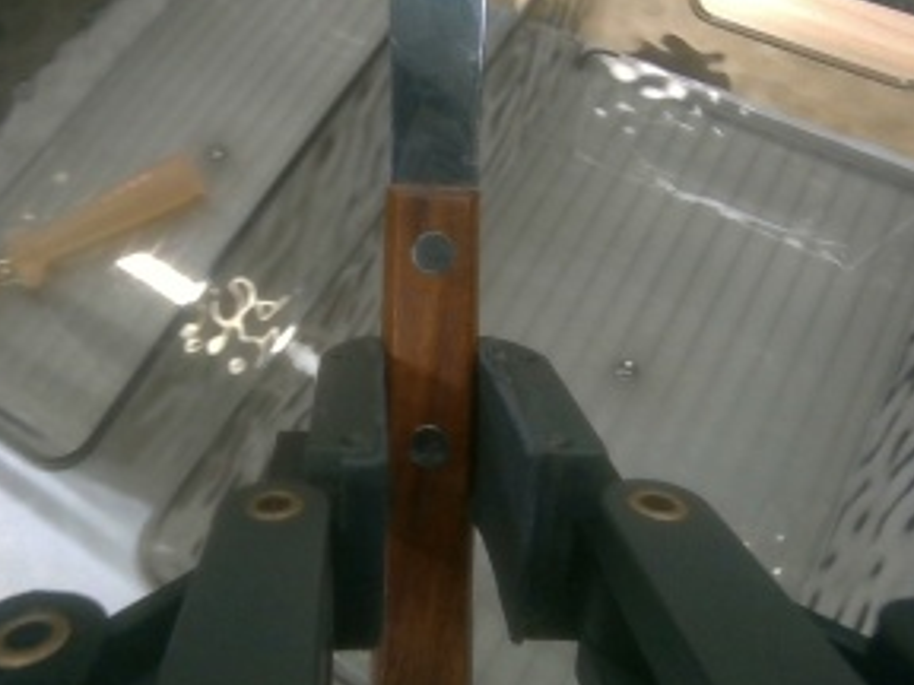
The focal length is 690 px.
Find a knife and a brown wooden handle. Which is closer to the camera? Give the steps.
Knife: pixel (430, 248), depth ≈ 8.2 cm
Brown wooden handle: pixel (163, 188), depth ≈ 26.3 cm
Compare the depths: 8.2 < 26.3
Answer: knife
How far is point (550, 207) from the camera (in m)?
0.26
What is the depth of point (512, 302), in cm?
24.8
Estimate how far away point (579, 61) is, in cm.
28.6
